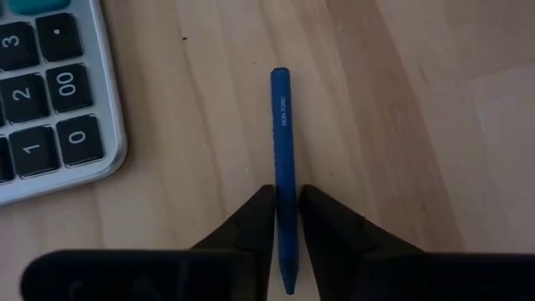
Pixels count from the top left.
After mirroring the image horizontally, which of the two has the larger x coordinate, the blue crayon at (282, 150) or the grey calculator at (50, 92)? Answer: the grey calculator
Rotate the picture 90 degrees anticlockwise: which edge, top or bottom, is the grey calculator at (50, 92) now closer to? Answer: bottom
